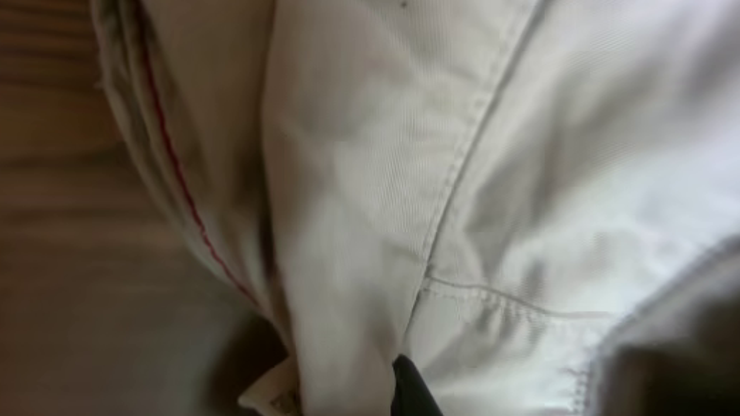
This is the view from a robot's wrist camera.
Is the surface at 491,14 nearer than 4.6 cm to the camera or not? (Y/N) N
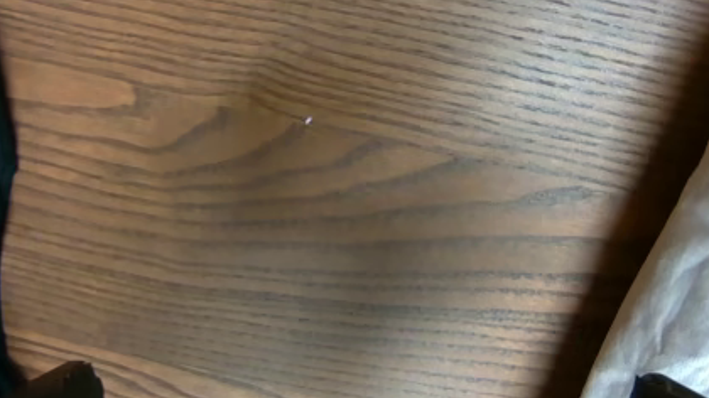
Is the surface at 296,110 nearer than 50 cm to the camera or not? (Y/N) Y
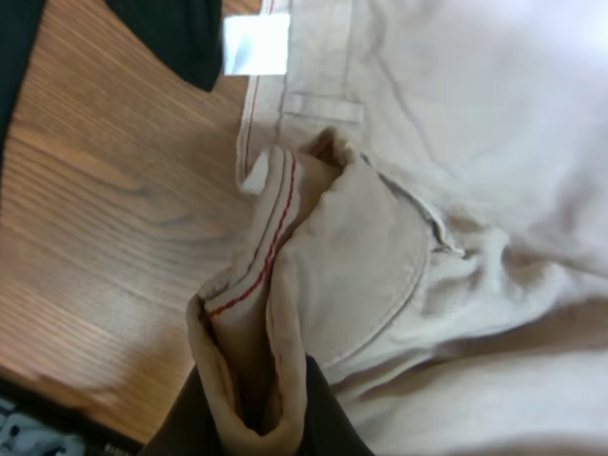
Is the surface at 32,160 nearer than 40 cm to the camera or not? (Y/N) Y
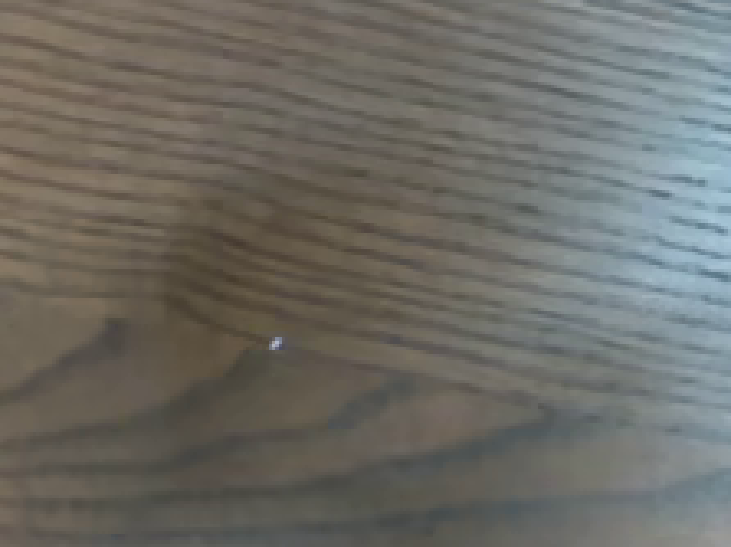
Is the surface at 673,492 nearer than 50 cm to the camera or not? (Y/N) Y
